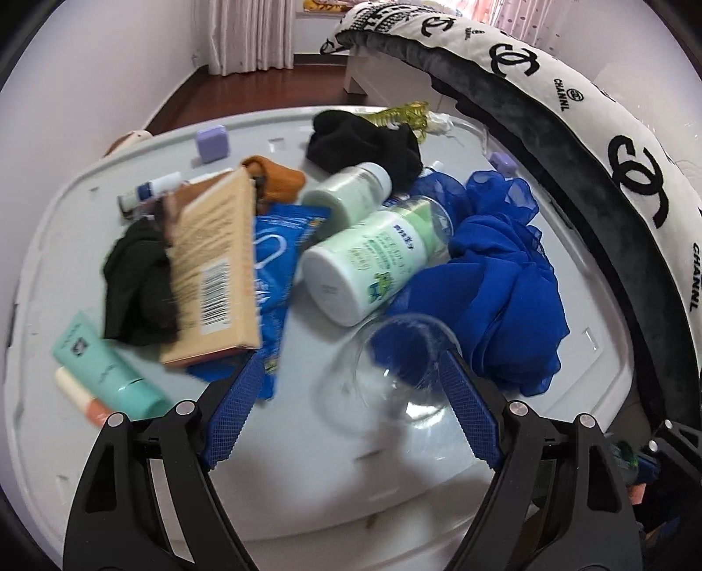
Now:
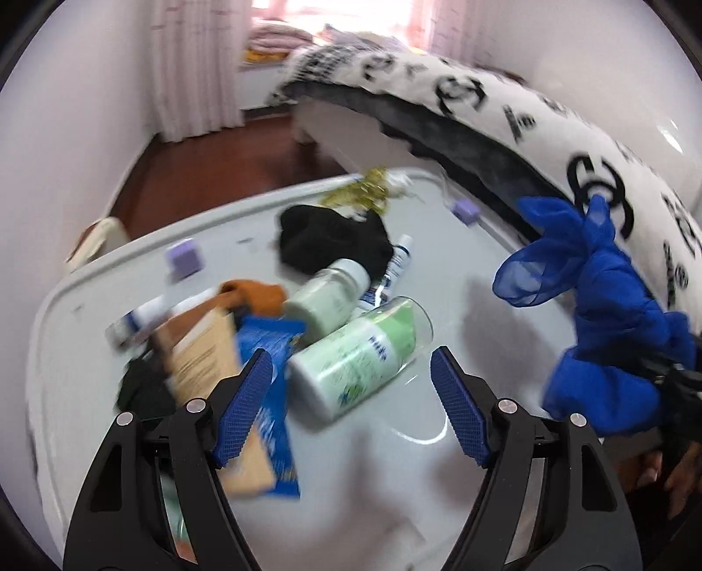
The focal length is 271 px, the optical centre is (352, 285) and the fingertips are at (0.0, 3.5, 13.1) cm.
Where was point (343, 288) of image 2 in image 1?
[370, 187]
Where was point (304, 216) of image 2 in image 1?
[337, 120]
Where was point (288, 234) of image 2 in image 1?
[319, 134]
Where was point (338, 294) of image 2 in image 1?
[366, 191]
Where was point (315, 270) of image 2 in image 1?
[342, 167]
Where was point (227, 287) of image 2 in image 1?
[247, 163]
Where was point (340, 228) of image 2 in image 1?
[371, 133]
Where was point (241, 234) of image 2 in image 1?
[272, 135]
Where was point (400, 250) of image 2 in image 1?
[429, 170]
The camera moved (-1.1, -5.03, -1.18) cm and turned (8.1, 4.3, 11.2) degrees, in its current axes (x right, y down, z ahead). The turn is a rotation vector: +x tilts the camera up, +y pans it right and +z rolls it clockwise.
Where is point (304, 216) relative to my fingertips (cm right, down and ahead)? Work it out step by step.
Same point in image 1: (337, 120)
Lens distortion: too large to triangulate
Estimated depth ≈ 23.9 cm
Right of the camera ≈ -4.4 cm
Down from the camera ≈ -6.3 cm
Offset = (right, down, depth) - fingertips = (-4.4, -6.3, 23.9) - (0.0, 3.5, 13.1) = (-4.4, -9.8, 10.8) cm
If I closed now, would that point be between the fingertips? no
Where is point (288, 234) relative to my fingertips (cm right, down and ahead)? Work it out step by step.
Same point in image 1: (319, 134)
Lens distortion: too large to triangulate
Estimated depth ≈ 24.5 cm
Right of the camera ≈ -6.0 cm
Down from the camera ≈ -4.7 cm
Offset = (right, down, depth) - fingertips = (-6.0, -4.7, 24.5) - (0.0, 3.5, 13.1) = (-6.0, -8.2, 11.4) cm
If I closed now, would that point be between the fingertips? no
